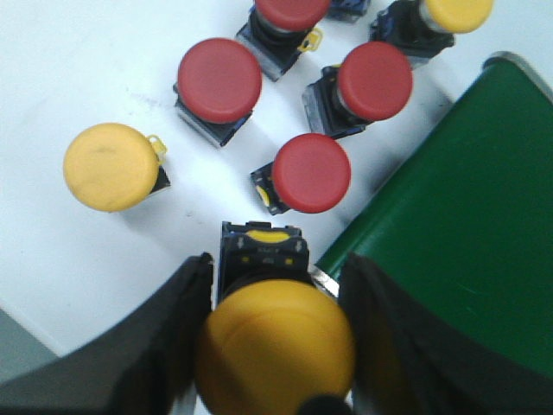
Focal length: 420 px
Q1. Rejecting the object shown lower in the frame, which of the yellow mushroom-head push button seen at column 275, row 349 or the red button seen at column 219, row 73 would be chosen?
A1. the red button

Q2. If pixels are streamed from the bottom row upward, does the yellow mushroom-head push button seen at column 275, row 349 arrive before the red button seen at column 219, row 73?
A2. yes

